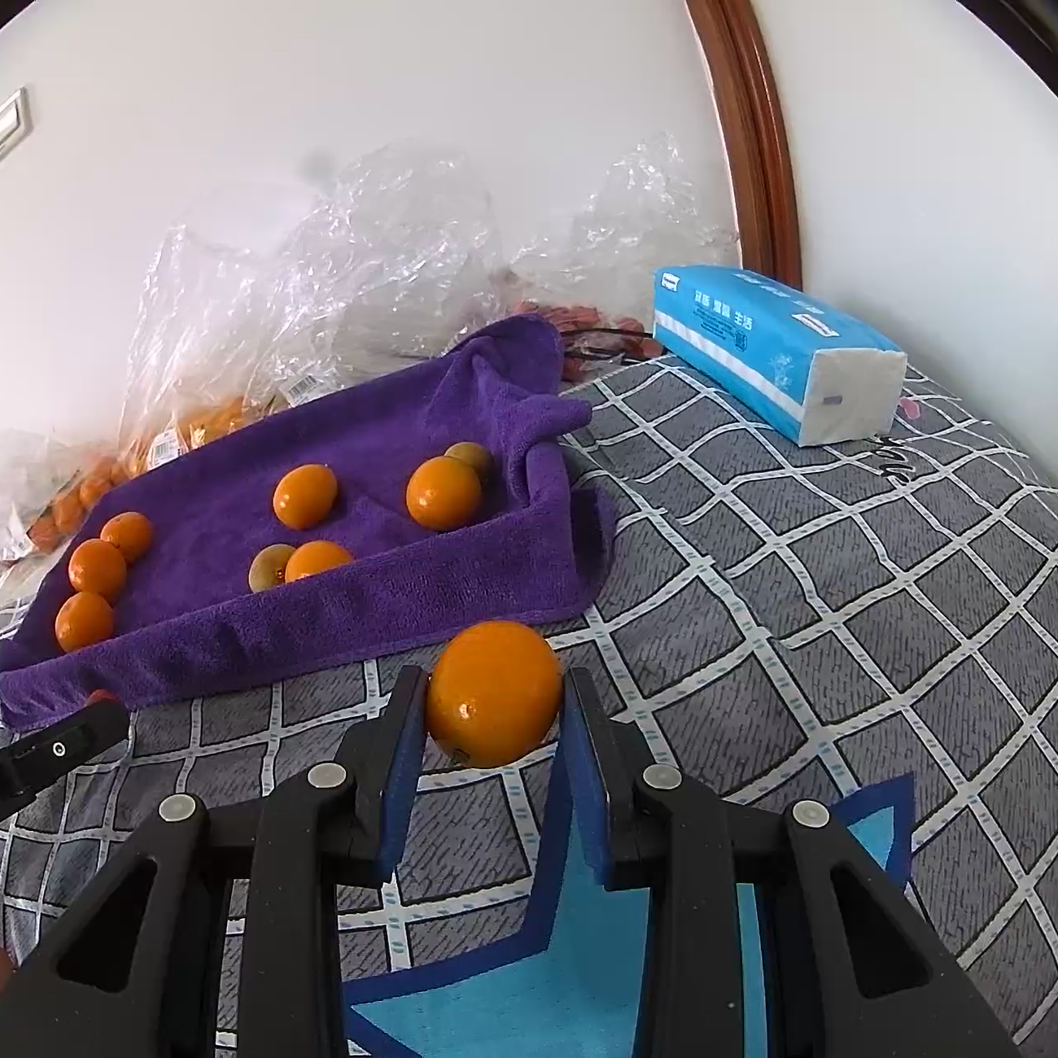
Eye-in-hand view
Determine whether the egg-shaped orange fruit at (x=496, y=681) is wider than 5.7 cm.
nope
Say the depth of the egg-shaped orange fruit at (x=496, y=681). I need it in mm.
102 mm
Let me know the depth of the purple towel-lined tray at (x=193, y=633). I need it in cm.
17.0 cm
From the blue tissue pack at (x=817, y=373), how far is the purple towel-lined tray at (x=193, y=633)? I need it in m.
0.290 m
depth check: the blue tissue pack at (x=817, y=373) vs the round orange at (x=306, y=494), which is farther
the round orange
